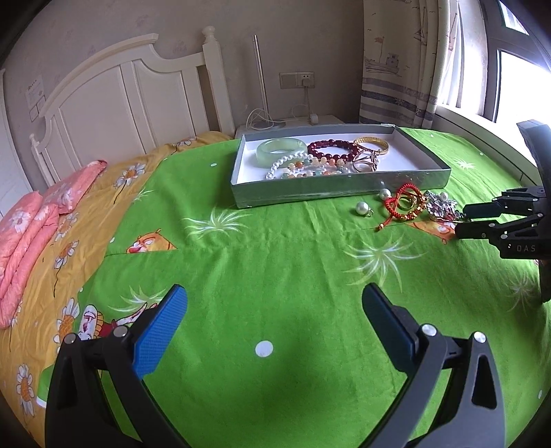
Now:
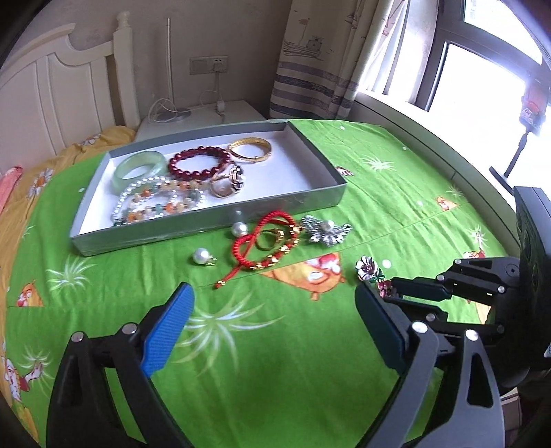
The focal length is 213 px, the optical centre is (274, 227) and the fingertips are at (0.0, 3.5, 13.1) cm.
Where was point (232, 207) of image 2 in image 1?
[377, 178]
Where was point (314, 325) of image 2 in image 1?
[447, 260]
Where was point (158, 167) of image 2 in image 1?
[302, 150]
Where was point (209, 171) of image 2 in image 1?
[347, 156]
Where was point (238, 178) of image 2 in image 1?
[375, 160]
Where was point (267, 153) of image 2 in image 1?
[385, 149]
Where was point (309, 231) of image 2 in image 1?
[431, 200]
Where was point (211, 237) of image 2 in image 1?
[363, 199]
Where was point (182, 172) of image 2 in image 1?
[324, 154]
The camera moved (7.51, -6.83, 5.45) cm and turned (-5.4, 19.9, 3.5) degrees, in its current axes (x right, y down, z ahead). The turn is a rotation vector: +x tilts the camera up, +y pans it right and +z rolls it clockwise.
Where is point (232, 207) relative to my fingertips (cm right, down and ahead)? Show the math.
Same point in image 1: (377, 178)
Lens distortion: too large to triangulate
Depth ≈ 18.1 cm
Right of the camera = (x - centre x) · depth / focal length = (232 - 274) · 18.1 / 213 = -3.6 cm
Down from the camera = (y - centre y) · depth / focal length = (207 - 227) · 18.1 / 213 = -1.7 cm
From the fingertips = (right, down, depth) - fingertips = (-3.6, -1.7, 18.1) - (0.0, 3.5, 13.1) = (-3.6, -5.2, 5.0) cm
Is that point where the fingertips would close? no
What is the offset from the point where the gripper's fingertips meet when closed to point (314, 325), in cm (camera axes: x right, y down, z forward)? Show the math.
Same point in image 1: (447, 260)
Lens distortion: noticeable, but triangulation still works here
Corrected for the turn = (447, 260) rotated by (5.4, -19.9, -3.5) degrees = (348, 229)
Disparity in y = 229 - 325 = -96 px
Pixels from centre = 229 - 227 = 2 px
Depth = (focal length · move down - pixels from centre · move ahead) / disparity = (213 · (-6.83) - 2 · 5.45) / (-96) = (-1454.79 - 10.9) / (-96) = -1465.69 / (-96) = 15.3 cm
Right of the camera ≈ 3.1 cm
Down from the camera ≈ 7.8 cm
From the fingertips = (right, down, depth) - fingertips = (3.1, 7.8, 15.3) - (0.0, 3.5, 13.1) = (3.1, 4.3, 2.2) cm
Is that point where the fingertips would close? no
